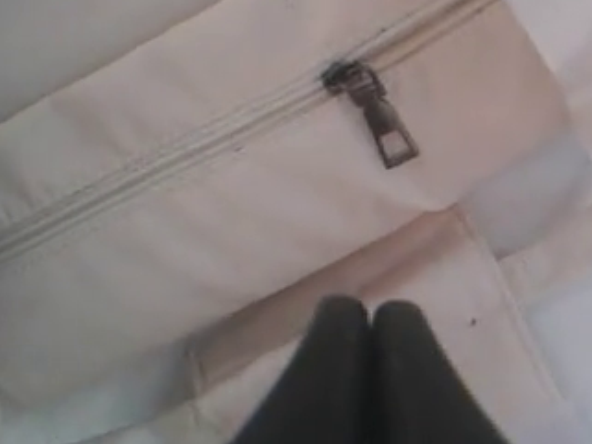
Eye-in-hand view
(1) how to center the jaws on the cream cloth duffel bag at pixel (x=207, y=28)? left or right, up or down, how much
(Unit: centimetres)
Solution: left by 4.4 and up by 0.8
(2) In the direction the fingers point, how far is the zipper at pixel (x=355, y=76) ahead of the jaws (centimetres)?
Solution: 14.8
(3) Sideways distance, fingertips to the zipper at pixel (x=355, y=76) (centimetres)?
Solution: left by 0.2
(4) the depth at the cream cloth duffel bag (centimetres)?
Solution: 25.9
